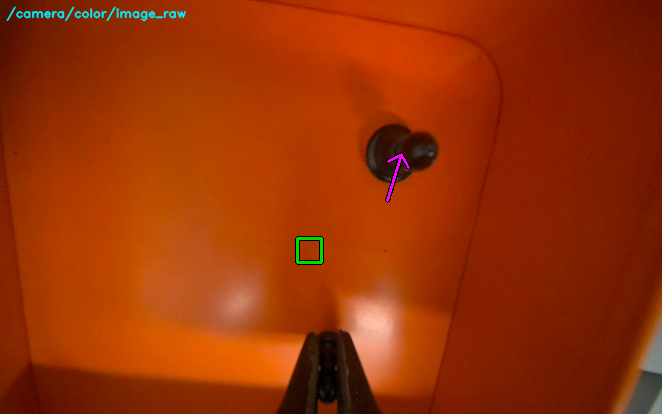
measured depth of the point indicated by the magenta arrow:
6.7 centimetres
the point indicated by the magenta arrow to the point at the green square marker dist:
5.2 centimetres
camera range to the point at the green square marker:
9.7 centimetres
